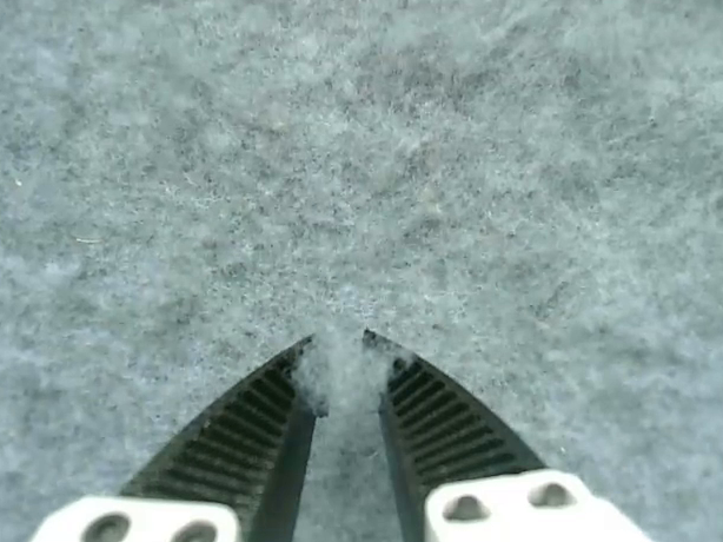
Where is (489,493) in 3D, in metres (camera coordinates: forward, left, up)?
(0.076, -0.018, -0.031)

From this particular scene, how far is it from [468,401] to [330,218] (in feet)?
0.197

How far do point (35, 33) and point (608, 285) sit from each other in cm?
16.9

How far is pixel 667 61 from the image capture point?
140mm

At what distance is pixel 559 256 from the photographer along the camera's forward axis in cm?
13.5

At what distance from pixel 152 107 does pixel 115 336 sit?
6.2cm

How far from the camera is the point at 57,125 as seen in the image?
14.6 cm

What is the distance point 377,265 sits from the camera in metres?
0.137

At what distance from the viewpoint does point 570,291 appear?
13.4 centimetres

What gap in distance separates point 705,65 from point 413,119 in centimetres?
7.8

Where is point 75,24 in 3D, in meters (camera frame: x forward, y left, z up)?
(0.148, 0.080, 0.069)

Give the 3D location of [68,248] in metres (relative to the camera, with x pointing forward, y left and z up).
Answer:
(0.143, 0.078, 0.006)

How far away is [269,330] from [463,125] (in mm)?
74

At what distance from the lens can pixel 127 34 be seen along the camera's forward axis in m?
0.147

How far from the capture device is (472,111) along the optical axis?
0.140m

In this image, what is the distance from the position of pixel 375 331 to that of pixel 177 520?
72mm

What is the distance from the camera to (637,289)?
0.438 ft

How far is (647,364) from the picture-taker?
0.131 meters
